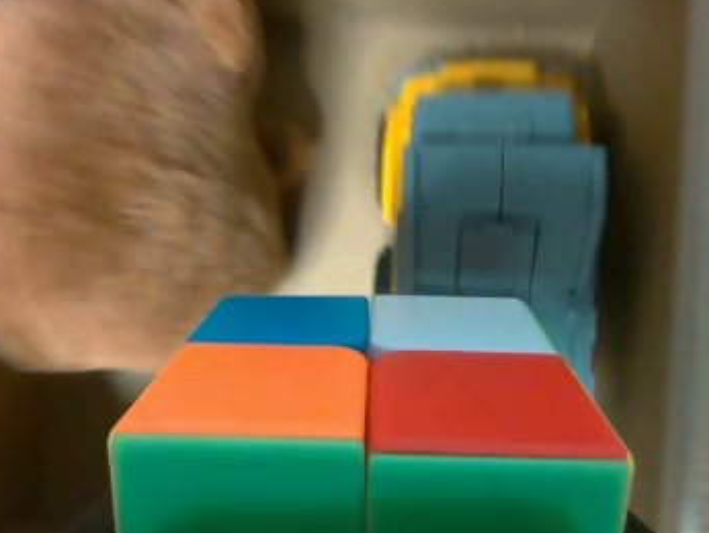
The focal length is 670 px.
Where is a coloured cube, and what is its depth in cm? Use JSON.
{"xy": [498, 454], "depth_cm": 6.1}
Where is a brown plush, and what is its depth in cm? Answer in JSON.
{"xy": [111, 224], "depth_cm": 14.4}
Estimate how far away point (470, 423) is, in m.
0.067
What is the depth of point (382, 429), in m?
0.065
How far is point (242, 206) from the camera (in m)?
0.168
